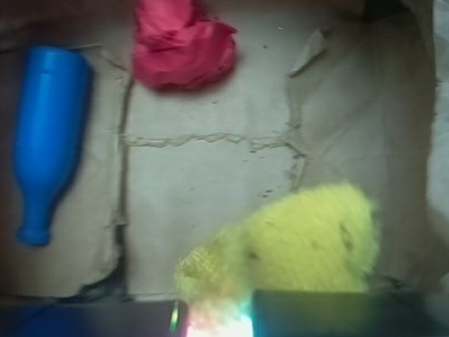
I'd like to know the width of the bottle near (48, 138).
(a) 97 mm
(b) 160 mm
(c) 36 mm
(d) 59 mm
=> (c) 36 mm
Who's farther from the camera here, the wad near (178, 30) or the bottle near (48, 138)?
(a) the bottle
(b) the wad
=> (a) the bottle
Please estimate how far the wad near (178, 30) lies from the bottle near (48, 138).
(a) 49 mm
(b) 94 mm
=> (b) 94 mm
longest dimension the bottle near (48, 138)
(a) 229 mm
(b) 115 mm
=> (b) 115 mm
